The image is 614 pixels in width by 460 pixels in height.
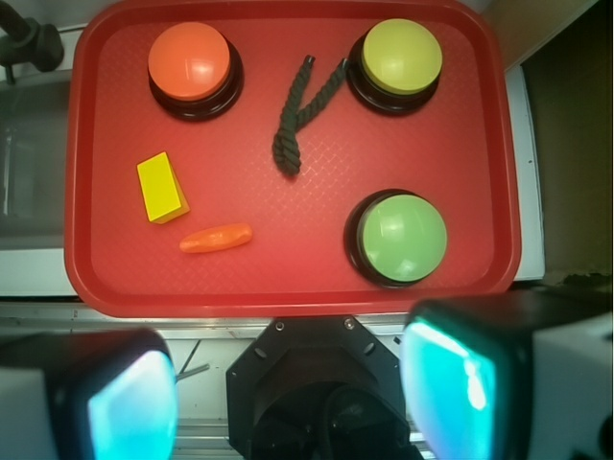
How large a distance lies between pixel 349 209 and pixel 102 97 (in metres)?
0.257

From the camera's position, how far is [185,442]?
272mm

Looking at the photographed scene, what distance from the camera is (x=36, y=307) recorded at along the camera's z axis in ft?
0.918

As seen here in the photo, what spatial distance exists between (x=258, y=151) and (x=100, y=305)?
194mm

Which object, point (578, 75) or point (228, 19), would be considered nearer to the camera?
point (578, 75)

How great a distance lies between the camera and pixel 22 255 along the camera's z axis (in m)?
0.282

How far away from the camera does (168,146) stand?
287 millimetres

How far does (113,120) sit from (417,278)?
12.05 inches

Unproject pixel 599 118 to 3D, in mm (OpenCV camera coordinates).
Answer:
(246, -93, 223)

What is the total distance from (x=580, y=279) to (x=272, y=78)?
0.331 meters

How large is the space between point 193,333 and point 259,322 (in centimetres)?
6.0

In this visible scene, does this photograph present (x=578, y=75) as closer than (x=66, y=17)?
Yes

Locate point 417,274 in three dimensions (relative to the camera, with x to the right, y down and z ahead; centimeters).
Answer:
(10.1, 3.2, 25.1)

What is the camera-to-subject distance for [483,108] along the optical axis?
0.968ft

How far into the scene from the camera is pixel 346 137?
0.291 meters

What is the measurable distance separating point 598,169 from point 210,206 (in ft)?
1.072

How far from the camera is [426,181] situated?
29.0cm

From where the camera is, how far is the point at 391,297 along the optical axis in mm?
279

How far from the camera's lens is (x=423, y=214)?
250 mm

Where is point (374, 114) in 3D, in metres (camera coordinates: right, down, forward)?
(0.077, -0.112, 0.292)
